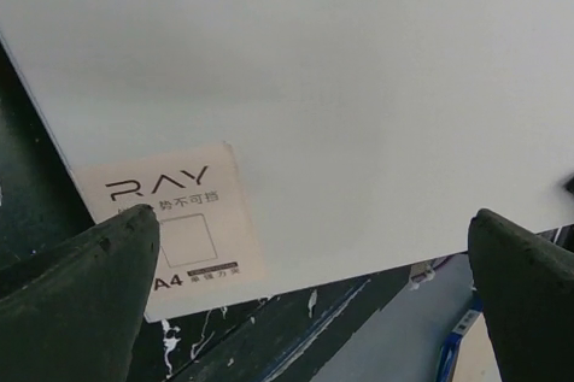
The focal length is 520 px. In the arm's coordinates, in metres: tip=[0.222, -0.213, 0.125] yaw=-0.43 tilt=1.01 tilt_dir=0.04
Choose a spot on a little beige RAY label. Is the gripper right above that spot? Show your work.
Little beige RAY label: at (185, 181)
Where the gripper would land: (165, 151)
Offset right in the picture ≈ 0.006 m
Offset up in the picture ≈ -0.016 m
Picture right, in the arm's axes = (cos(yaw), sin(yaw)) = (cos(-0.43), sin(-0.43)) = (0.909, -0.417)
Picture up, in the arm's axes = (-sin(yaw), cos(yaw)) = (0.417, 0.909)
Move = offset right × picture right + offset up × picture up = 0.006 × (0.909, -0.417) + (-0.016) × (0.417, 0.909) = (-0.001, -0.017) m
Goal = tip + move = (0.222, -0.213) + (-0.001, -0.017) = (0.221, -0.230) m
Distance to move = √((-0.001)² + (-0.017)²) = 0.017 m
Lined up (within 0.02 m)? 0.017 < 0.02, so yes
